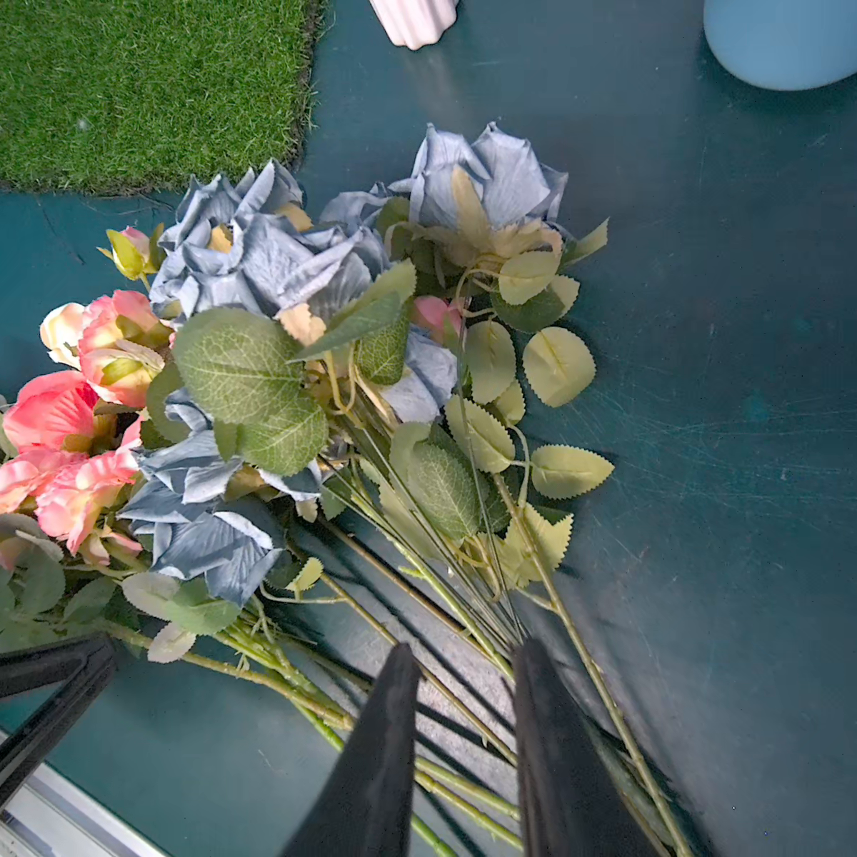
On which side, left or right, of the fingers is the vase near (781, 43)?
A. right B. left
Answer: A.
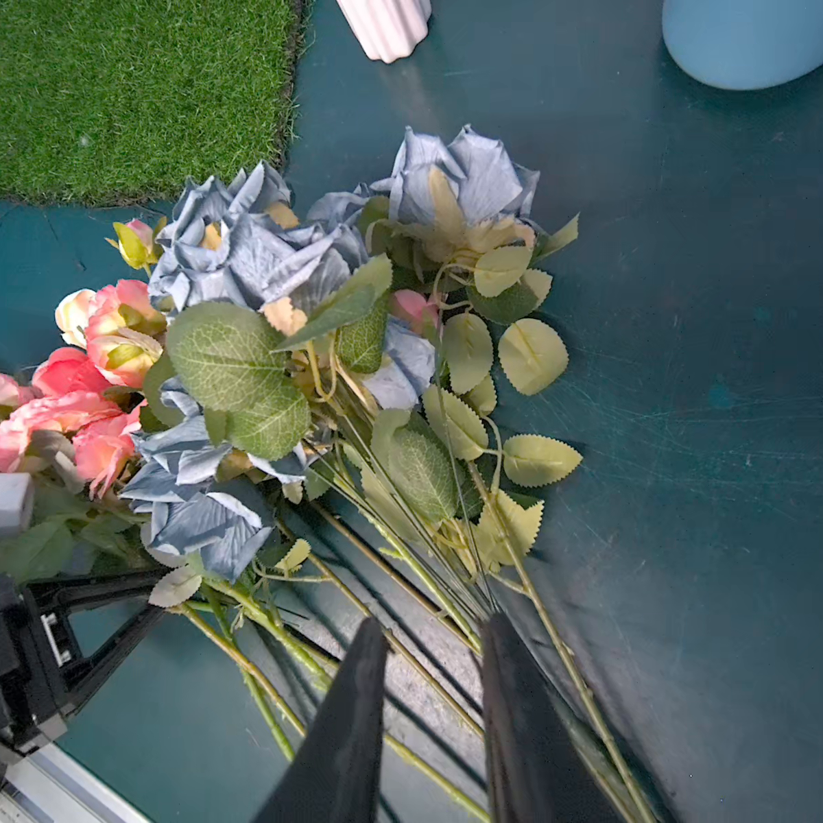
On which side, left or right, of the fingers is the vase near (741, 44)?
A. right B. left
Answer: A.
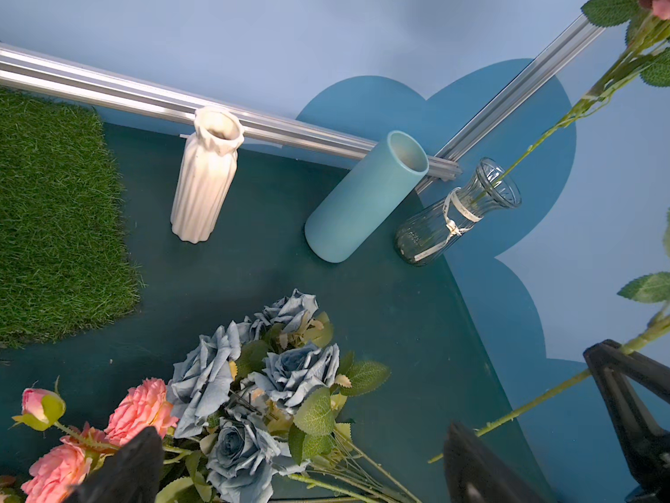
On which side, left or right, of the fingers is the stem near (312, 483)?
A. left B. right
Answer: B.
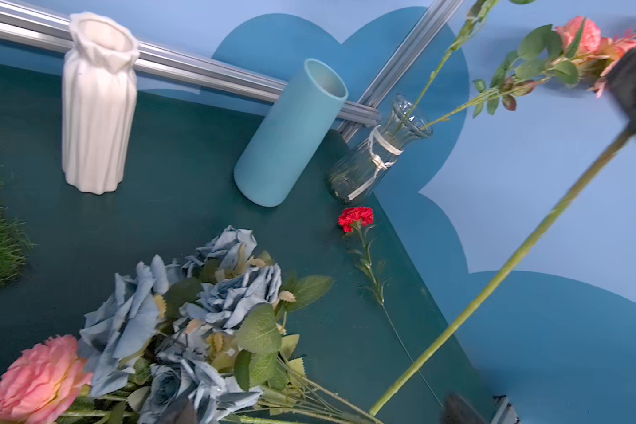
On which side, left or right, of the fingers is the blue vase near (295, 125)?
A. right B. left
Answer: B.
